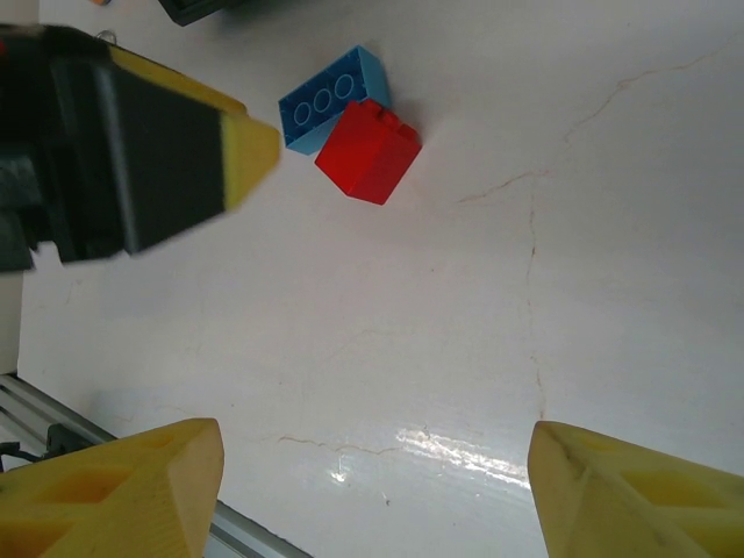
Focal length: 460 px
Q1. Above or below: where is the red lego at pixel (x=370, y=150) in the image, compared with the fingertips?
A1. above

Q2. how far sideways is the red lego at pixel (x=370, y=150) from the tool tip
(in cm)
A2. left 0.3

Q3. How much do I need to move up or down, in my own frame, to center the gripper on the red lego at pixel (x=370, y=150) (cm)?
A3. up 2.8

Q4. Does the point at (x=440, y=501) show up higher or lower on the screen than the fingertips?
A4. lower

